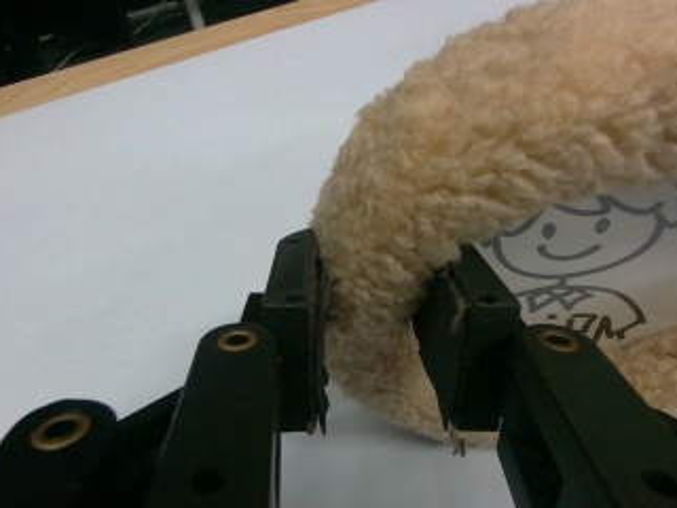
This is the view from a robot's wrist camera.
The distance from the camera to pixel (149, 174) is 10.0 inches.
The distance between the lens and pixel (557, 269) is 4.8 inches.
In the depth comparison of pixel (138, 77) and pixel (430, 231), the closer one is pixel (430, 231).
